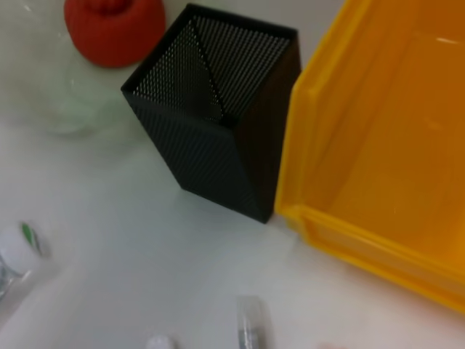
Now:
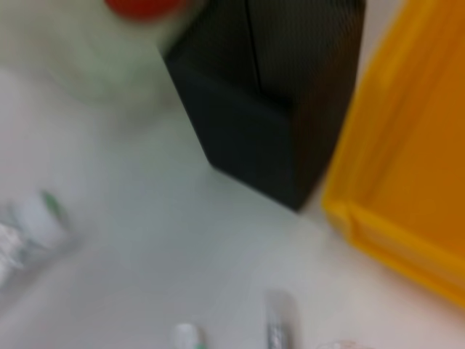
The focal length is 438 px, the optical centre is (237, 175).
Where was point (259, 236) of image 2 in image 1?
[227, 245]
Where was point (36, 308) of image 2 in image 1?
[14, 334]
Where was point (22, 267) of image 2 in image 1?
[1, 294]
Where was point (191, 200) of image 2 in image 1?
[161, 216]
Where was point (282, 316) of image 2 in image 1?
[253, 320]
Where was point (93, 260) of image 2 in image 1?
[68, 283]
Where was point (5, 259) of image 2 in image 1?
out of view
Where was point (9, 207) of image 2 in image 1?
out of view
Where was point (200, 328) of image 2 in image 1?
[173, 339]
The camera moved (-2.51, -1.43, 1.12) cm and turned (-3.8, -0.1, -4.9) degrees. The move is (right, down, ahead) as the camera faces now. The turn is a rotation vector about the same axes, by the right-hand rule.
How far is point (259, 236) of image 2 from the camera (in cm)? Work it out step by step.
Same point in image 1: (227, 245)
Lens distortion: small
With the camera's turn undone = (227, 245) rotated by (3.8, 0.1, 4.9) degrees = (223, 214)
Disparity in x = 223 - 259 = -36 px
Pixels from centre = 223 - 237 = -14 px
Depth = (focal length × move right - pixels from centre × move ahead) / disparity = (438 × (-2.51) - (-14) × 1.12) / (-36) = (-1099.38 - (-15.68)) / (-36) = -1083.7 / (-36) = 30.1 cm
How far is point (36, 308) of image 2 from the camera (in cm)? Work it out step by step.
Same point in image 1: (14, 334)
Lens distortion: small
With the camera's turn undone = (14, 334) rotated by (3.8, 0.1, 4.9) degrees = (8, 283)
Disparity in x = 8 - 36 = -28 px
Pixels from centre = 8 - 237 = -229 px
Depth = (focal length × move right - pixels from centre × move ahead) / disparity = (438 × (-2.51) - (-229) × 1.12) / (-28) = (-1099.38 - (-256.48)) / (-28) = -842.9 / (-28) = 30.1 cm
